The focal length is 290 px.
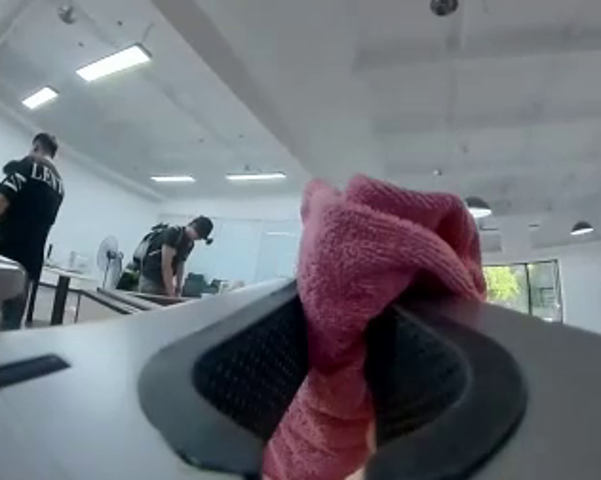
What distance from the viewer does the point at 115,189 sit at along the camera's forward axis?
218.37 inches

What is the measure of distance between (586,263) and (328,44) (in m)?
6.82

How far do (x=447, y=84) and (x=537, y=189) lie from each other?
3741 millimetres

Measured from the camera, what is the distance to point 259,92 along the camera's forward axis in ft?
4.84

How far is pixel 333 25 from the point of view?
2.27 meters

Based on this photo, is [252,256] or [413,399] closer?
[413,399]

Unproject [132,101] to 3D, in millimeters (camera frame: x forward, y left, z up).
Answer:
(4019, 2810, 2012)

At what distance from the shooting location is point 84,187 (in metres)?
4.99

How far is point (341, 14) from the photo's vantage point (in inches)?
85.96

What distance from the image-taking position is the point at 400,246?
3.37 inches

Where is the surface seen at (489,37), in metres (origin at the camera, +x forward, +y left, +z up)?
(2.097, -2.013, 2.020)

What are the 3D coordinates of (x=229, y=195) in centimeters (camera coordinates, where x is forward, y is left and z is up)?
(624.2, 155.8, 91.9)

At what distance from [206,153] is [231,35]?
464.6 centimetres

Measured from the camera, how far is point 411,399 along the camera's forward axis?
0.09 meters

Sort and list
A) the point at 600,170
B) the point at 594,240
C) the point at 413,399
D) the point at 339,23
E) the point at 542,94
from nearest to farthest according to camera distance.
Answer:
the point at 413,399
the point at 339,23
the point at 542,94
the point at 600,170
the point at 594,240

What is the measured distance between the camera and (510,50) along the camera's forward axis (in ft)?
6.89

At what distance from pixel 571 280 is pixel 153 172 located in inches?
368.68

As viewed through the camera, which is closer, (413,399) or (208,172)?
(413,399)

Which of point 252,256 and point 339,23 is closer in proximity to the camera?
point 339,23

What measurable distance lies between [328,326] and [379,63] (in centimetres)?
341.9

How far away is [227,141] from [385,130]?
281.9 cm

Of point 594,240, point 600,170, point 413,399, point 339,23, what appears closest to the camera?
point 413,399

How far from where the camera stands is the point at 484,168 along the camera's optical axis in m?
4.44
